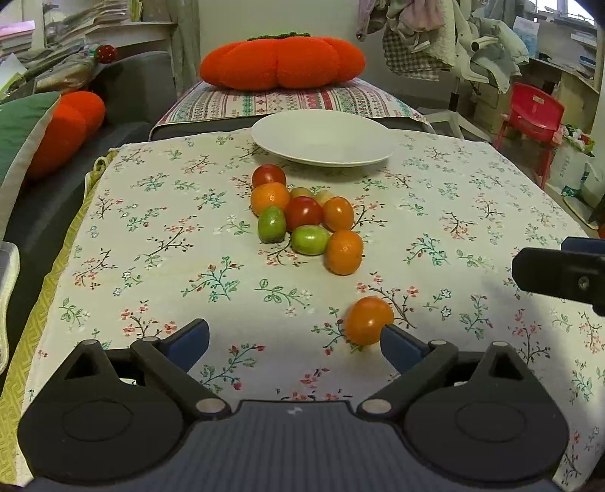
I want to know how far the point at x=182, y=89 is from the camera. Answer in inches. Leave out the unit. 62.8
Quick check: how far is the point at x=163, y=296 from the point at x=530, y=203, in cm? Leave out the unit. 53.5
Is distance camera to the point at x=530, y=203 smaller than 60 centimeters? yes
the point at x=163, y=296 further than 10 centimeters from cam yes
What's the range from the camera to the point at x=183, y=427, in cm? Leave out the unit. 5.1
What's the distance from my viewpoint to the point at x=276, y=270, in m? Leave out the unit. 0.246
